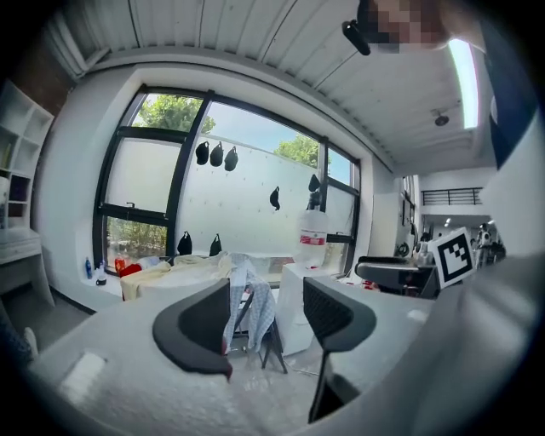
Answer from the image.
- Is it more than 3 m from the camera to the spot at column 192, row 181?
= nope
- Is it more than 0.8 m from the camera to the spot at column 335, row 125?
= yep
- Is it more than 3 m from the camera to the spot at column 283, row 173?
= nope
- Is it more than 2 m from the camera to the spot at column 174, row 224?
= nope
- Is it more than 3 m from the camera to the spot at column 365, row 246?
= nope
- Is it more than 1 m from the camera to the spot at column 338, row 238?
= yep
